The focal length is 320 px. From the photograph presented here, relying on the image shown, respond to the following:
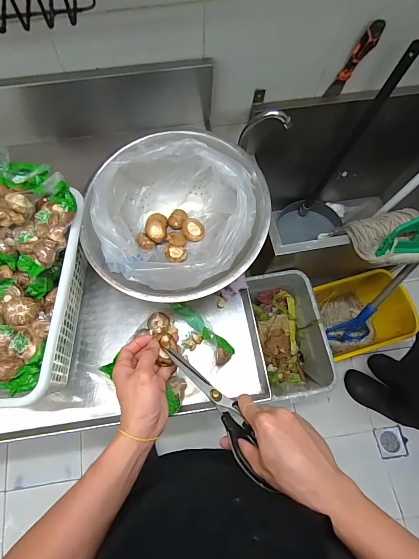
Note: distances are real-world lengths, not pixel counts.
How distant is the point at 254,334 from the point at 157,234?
279 mm

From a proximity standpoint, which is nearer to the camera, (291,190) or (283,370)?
(283,370)

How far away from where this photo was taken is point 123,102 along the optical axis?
800mm

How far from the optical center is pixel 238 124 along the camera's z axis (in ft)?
3.083

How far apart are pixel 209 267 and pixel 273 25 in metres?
0.726

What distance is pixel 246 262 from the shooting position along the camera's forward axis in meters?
0.516

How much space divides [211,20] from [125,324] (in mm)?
798

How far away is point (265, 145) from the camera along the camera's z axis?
1.147 meters

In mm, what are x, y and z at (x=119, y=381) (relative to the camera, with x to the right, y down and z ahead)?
(-124, 139, 424)

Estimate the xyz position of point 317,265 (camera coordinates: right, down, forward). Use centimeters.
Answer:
(47.5, -6.2, 143.7)

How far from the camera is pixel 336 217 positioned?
4.202 feet

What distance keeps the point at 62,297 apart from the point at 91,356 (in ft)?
0.568

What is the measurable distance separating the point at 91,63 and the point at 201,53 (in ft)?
0.780

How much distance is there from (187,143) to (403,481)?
1.499 metres

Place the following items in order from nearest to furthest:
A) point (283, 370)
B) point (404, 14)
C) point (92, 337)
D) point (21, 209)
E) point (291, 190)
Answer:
point (21, 209) < point (92, 337) < point (404, 14) < point (283, 370) < point (291, 190)

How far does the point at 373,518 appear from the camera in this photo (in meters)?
0.333

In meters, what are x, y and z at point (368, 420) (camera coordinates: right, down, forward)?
(0.657, 0.585, 1.369)

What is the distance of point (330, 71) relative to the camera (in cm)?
82.9

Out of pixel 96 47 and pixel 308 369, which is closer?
pixel 96 47

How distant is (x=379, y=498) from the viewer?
1.282 meters

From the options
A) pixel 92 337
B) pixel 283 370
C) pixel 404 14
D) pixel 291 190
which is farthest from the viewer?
pixel 291 190

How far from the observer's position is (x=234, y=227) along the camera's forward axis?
1.713ft

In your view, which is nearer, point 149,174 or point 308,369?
point 149,174
